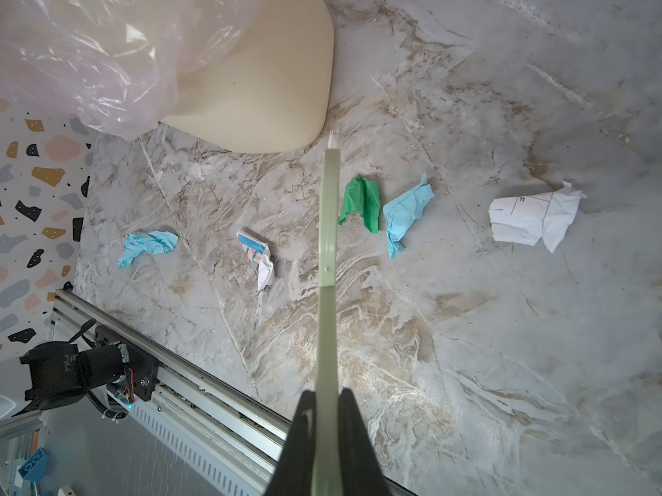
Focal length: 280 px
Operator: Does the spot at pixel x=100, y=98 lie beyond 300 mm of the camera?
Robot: no
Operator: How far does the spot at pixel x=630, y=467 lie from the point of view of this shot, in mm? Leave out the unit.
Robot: 228
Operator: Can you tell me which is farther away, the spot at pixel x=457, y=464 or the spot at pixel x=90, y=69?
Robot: spot at pixel x=457, y=464
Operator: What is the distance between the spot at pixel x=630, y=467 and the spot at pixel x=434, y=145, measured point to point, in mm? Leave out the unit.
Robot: 309
